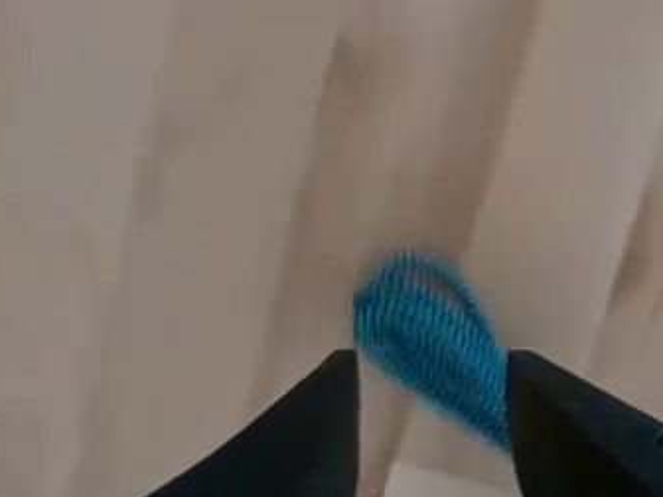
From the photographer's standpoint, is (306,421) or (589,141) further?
(589,141)

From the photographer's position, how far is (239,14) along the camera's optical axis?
0.175 metres

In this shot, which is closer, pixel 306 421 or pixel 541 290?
pixel 306 421

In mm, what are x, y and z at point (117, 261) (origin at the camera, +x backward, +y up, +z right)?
(-186, -4, -60)

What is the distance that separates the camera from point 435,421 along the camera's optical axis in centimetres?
18.0

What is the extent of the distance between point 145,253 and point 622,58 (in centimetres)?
14.2

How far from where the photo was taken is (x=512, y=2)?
0.167 meters

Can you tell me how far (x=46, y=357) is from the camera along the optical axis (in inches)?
7.53

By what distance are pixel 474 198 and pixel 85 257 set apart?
0.111 metres

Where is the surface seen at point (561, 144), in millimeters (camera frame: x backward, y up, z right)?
(-169, 28, 63)

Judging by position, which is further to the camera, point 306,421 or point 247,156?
point 247,156

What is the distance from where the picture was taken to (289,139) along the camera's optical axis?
177 millimetres

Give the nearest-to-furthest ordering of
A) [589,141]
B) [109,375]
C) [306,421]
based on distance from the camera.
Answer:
[306,421]
[589,141]
[109,375]

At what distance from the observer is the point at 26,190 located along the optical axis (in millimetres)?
187

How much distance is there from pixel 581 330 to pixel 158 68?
0.451ft

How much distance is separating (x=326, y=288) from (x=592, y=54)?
96mm

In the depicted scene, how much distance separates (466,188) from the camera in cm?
17.3

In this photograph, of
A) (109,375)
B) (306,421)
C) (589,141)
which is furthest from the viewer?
(109,375)

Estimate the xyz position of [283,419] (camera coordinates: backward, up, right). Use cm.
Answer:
(-7.6, -2.0, -0.6)

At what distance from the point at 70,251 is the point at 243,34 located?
78 millimetres

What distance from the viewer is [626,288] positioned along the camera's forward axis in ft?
0.560

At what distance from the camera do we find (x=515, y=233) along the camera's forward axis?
173 mm

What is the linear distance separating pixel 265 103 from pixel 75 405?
104 mm
